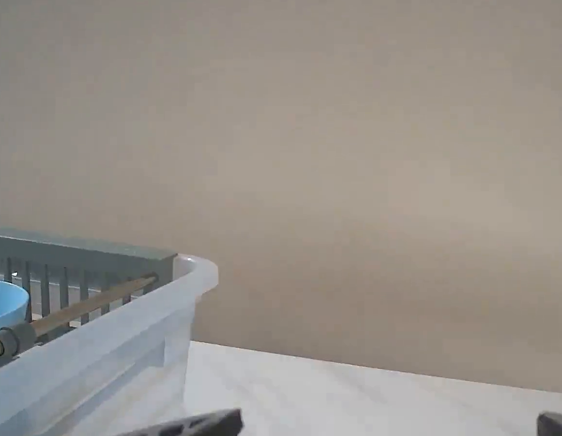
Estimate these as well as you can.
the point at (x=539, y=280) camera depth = 929 millimetres
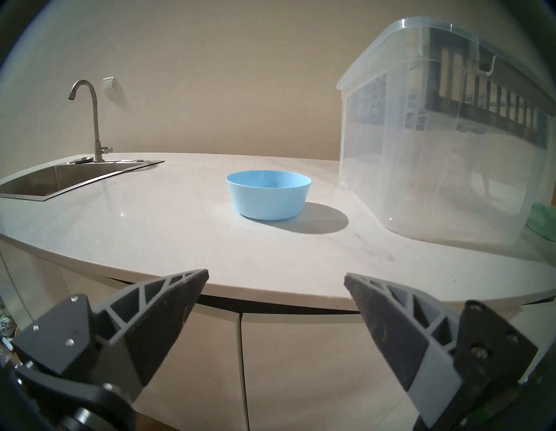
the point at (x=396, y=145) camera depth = 225 millimetres
